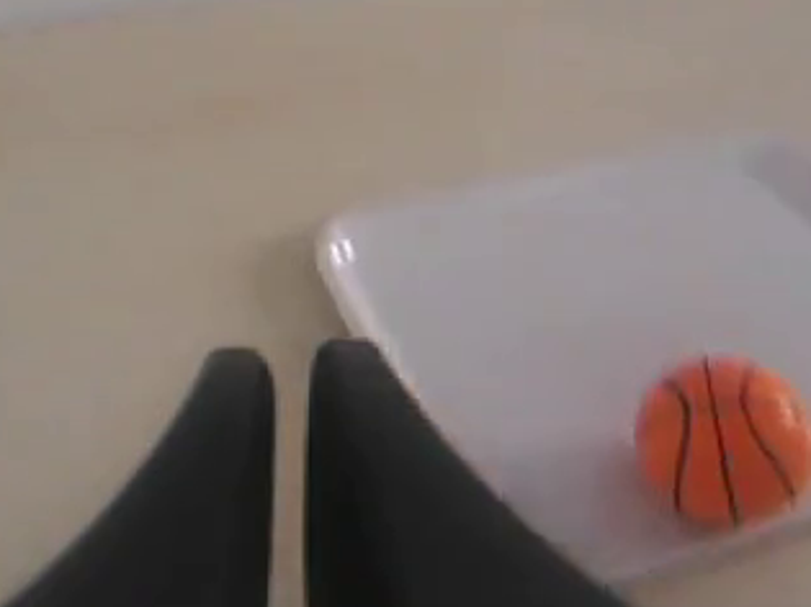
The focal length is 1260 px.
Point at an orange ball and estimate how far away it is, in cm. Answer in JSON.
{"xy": [727, 435], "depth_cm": 43.2}
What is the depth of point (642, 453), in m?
0.450
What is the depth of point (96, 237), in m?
0.560
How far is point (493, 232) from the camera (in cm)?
57.7
